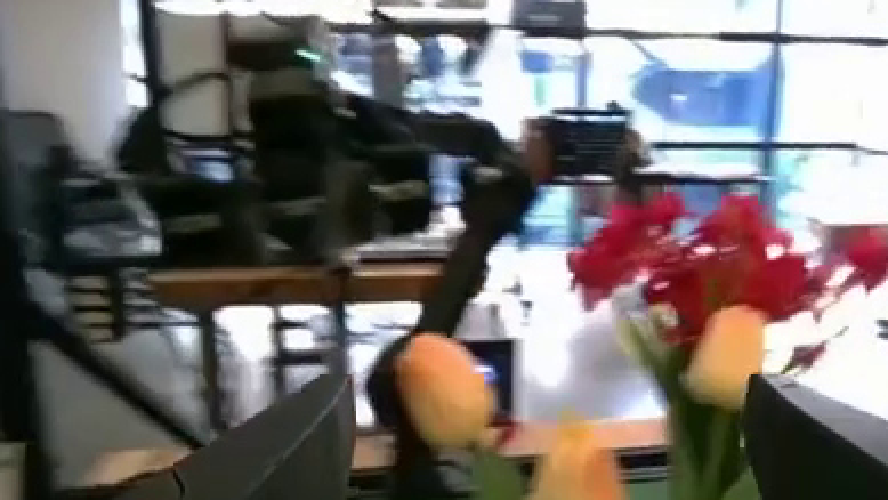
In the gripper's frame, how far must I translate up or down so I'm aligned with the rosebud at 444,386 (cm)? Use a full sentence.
In the tool frame, the vertical correction needed to align with the rosebud at 444,386 is 8.4 cm down.

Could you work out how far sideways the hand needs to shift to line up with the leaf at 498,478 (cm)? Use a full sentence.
Compared with the fingertips, the leaf at 498,478 sits off to the side by 1.2 cm to the left.

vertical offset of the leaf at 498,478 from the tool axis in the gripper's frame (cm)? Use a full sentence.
The TCP, moving up or down in the gripper's frame to center on the leaf at 498,478, needs to go 12.8 cm down.

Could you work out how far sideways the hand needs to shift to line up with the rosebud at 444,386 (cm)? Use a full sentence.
Compared with the fingertips, the rosebud at 444,386 sits off to the side by 3.3 cm to the left.

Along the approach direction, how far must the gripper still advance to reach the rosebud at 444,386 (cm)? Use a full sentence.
The forward offset of the rosebud at 444,386 from the gripper's fingertips along the gripper's axis is 16.5 cm.

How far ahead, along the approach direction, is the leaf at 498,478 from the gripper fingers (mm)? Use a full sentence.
In the gripper's forward direction, the gap from the tips to the leaf at 498,478 measures 166 mm.

